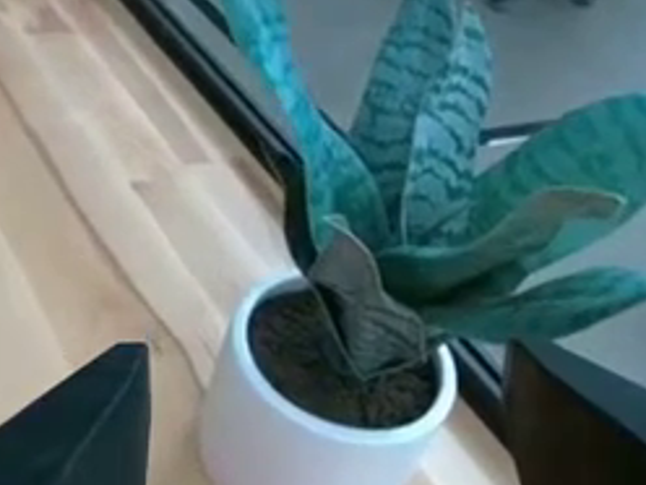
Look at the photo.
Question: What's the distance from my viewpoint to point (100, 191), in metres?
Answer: 0.496 metres

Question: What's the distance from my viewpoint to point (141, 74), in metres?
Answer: 0.611 metres

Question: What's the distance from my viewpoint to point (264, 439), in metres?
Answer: 0.331 metres

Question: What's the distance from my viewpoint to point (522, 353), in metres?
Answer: 0.105 metres

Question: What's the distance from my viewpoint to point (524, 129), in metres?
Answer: 2.635 metres

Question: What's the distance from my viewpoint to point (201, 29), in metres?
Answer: 0.652 metres

